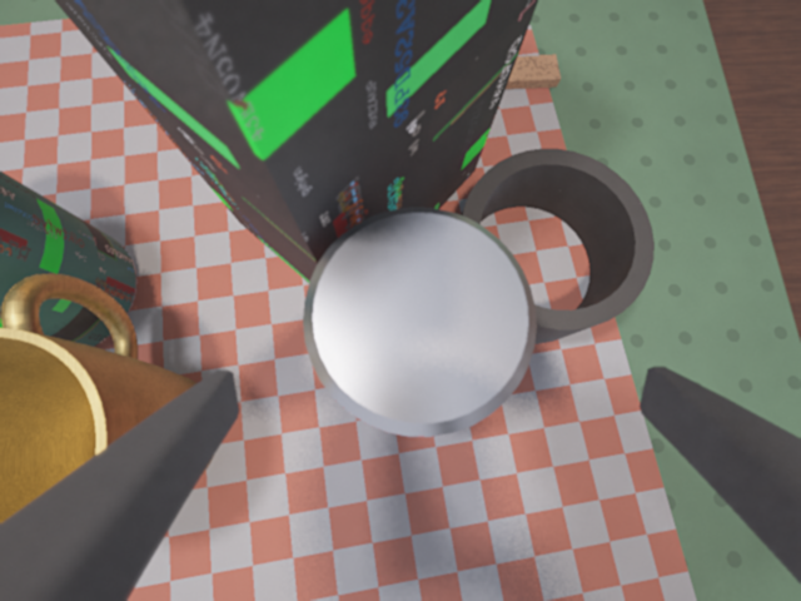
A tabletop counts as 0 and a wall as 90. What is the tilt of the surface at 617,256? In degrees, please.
90°
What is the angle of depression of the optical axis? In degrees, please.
76°
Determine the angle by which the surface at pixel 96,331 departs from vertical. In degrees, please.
0°
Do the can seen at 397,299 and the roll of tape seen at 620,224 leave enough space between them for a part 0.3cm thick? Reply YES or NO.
YES
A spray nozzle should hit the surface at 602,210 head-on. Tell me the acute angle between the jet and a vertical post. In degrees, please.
90°
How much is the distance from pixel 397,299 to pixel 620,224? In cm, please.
14.8cm
